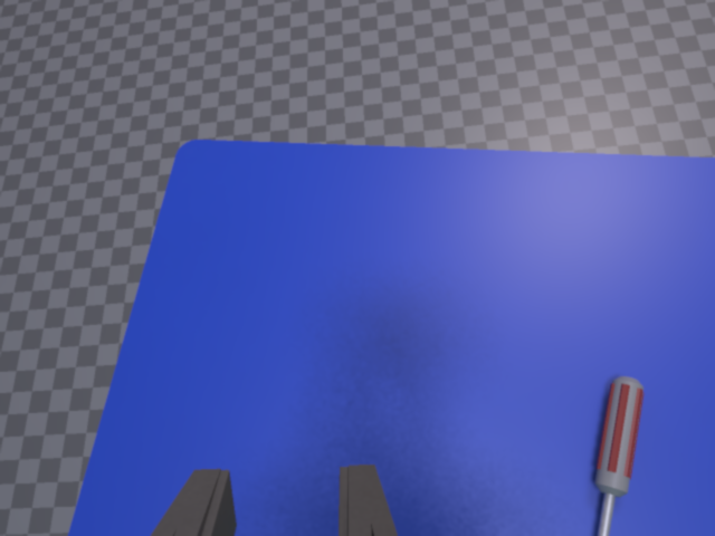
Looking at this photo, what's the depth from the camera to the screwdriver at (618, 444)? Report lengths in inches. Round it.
Relative to the camera, the screwdriver at (618, 444) sits at a depth of 11 in.

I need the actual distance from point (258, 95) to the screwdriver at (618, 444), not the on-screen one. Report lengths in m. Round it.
Taking depth into account, point (258, 95) and the screwdriver at (618, 444) are 0.32 m apart.

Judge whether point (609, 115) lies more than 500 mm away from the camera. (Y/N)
N

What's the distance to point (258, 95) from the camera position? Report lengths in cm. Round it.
Point (258, 95) is at a depth of 41 cm.

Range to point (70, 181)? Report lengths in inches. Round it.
The z-distance from the camera to point (70, 181) is 16 in.

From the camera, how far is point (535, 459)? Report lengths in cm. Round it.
From the viewpoint of this photo, point (535, 459) is 29 cm away.

